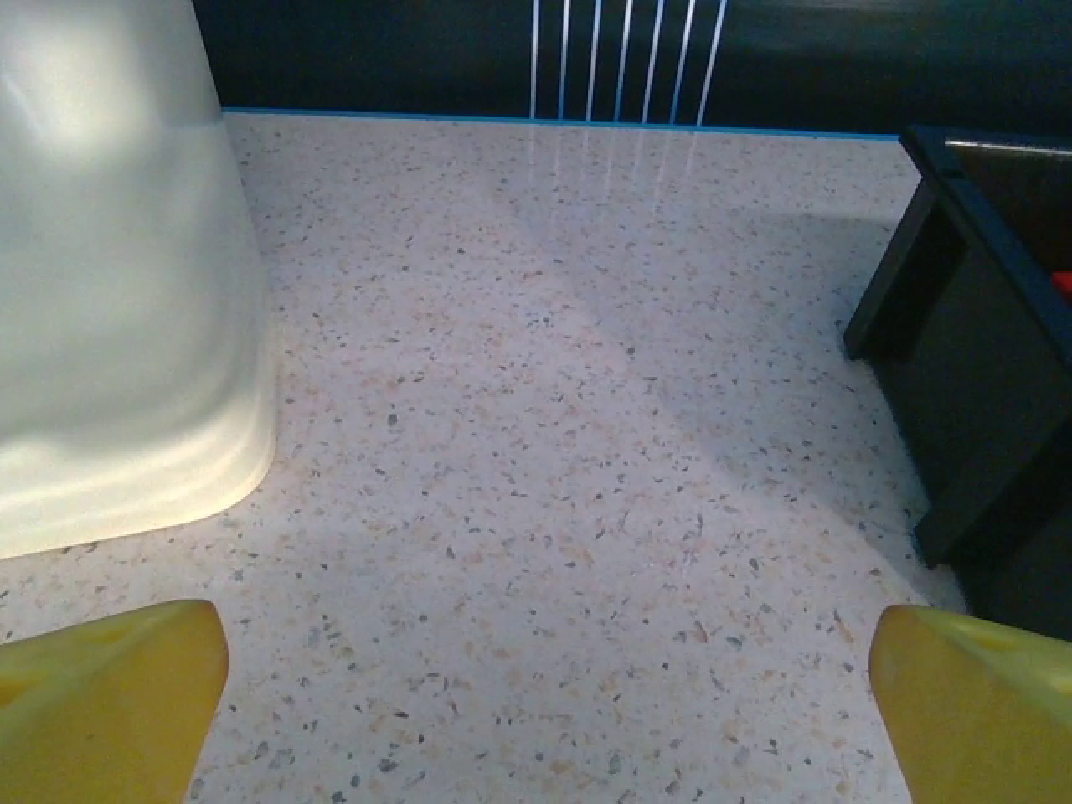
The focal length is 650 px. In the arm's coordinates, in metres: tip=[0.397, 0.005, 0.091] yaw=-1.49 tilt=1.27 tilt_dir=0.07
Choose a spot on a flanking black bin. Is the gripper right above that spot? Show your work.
Flanking black bin: at (980, 335)
Going straight down, the gripper lands at: (525, 797)
Gap right in the image ≈ 0.125 m
Gap up in the image ≈ 0.103 m
Image right, in the arm's axes = (cos(yaw), sin(yaw)) = (cos(-1.49), sin(-1.49)) = (0.081, -0.997)
Image up, in the arm's axes = (-sin(yaw), cos(yaw)) = (0.997, 0.081)
Move = gap right × image right + gap up × image up = 0.125 × (0.081, -0.997) + 0.103 × (0.997, 0.081) = (0.113, -0.116) m
Goal = tip + move = (0.397, 0.005) + (0.113, -0.116) = (0.510, -0.111) m
Length of the move = √(0.113² + (-0.116)²) = 0.162 m
Lined up (within 0.02 m)? 0.162 ≥ 0.02, so no
